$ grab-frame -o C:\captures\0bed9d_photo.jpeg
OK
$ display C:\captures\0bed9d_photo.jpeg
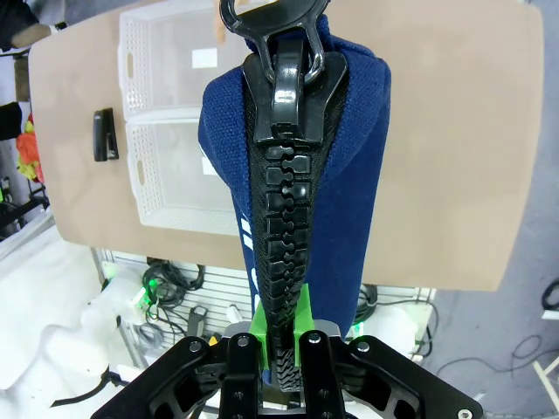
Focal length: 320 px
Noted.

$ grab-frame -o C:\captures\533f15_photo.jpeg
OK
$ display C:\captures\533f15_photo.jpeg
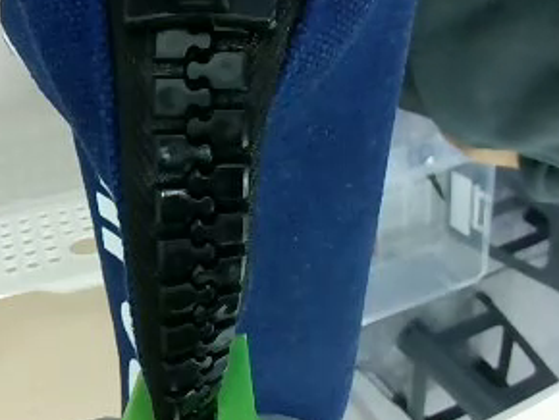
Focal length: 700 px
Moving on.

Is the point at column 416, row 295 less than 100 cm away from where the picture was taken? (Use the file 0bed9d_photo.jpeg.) Yes
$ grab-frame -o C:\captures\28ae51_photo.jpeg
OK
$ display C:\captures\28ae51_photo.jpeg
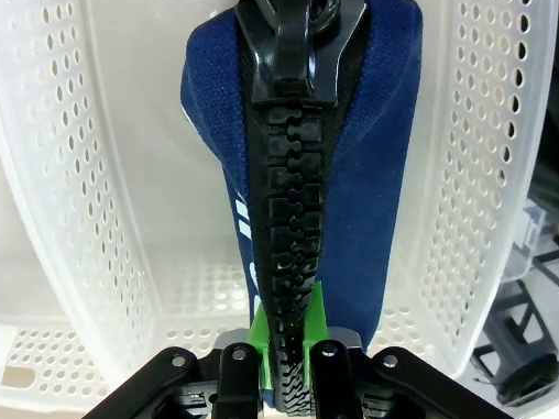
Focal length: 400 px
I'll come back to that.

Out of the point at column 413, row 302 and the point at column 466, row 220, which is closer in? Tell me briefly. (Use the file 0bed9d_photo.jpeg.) Pretty sure it's the point at column 466, row 220.
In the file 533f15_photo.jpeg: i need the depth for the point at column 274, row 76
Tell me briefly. It's 9 cm away.
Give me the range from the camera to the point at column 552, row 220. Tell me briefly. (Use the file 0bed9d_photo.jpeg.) 128 cm, roughly.
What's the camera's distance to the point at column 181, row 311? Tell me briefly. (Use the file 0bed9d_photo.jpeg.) About 98 cm from the camera.
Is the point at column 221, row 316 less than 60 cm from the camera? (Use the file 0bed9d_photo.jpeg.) No
